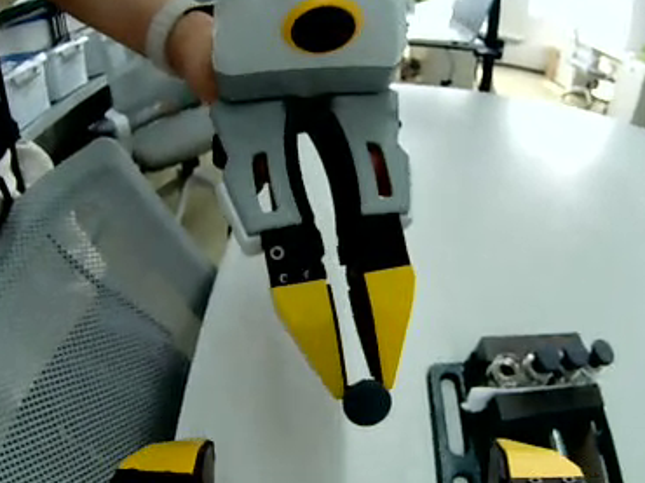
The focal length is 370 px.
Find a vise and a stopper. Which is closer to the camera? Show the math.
Vise: at (532, 412), depth ≈ 18.5 cm
Stopper: at (366, 400), depth ≈ 13.2 cm
Comparison: 13.2 < 18.5
Closer to the camera: stopper
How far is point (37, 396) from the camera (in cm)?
16.7
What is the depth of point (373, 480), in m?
0.202
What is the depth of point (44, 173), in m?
0.204
